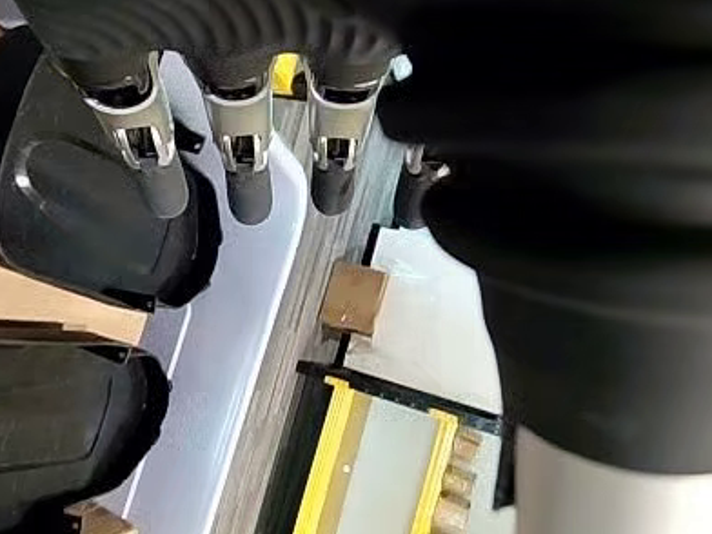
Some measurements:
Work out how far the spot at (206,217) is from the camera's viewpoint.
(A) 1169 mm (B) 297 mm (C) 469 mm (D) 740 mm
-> C
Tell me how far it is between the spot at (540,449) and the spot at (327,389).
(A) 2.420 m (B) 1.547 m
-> B
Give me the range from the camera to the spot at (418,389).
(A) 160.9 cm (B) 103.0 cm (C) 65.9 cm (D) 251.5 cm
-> A
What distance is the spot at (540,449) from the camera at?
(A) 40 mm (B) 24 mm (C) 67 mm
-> C
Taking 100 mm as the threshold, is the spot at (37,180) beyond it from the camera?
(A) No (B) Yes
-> B
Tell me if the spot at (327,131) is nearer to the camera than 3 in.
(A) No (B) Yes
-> A
